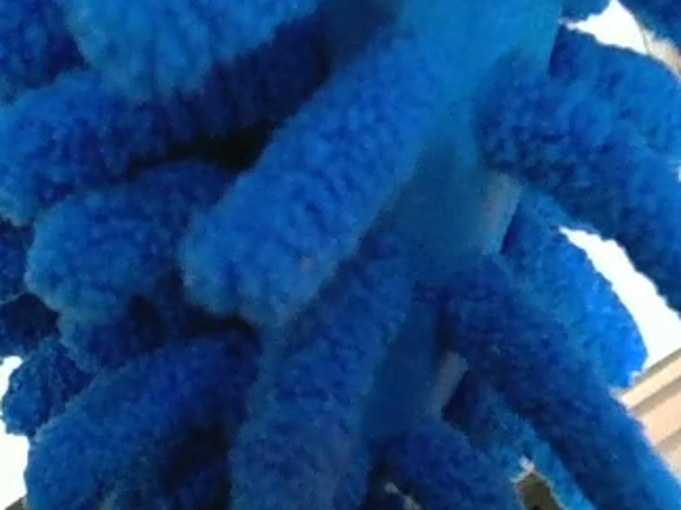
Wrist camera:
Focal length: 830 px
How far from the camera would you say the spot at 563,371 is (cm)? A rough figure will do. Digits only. 7
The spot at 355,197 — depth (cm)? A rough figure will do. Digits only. 6
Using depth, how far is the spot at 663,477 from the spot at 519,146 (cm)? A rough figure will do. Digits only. 3
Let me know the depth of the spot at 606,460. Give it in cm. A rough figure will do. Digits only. 7
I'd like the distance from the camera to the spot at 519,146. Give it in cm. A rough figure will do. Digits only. 7
